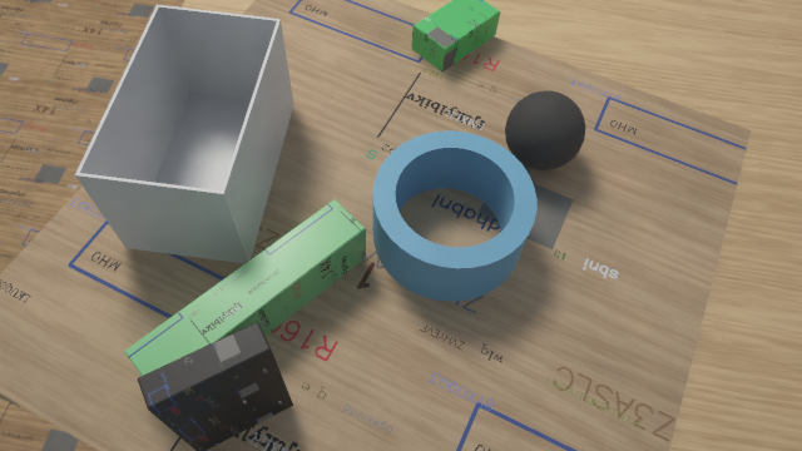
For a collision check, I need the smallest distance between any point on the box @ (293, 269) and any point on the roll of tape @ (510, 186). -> 0.8cm
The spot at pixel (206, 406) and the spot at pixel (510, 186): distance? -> 22.5cm
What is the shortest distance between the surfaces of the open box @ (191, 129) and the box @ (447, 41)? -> 11.3cm
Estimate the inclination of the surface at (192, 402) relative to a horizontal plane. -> 90°
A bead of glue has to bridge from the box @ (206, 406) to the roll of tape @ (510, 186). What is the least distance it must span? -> 9.8cm
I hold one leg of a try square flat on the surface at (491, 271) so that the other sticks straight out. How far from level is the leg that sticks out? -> 0°
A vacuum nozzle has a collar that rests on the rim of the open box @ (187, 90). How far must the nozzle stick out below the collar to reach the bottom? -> 8.3cm
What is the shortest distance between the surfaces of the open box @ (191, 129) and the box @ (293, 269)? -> 1.9cm
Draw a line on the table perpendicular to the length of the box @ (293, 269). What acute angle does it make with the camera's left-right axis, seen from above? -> 43°
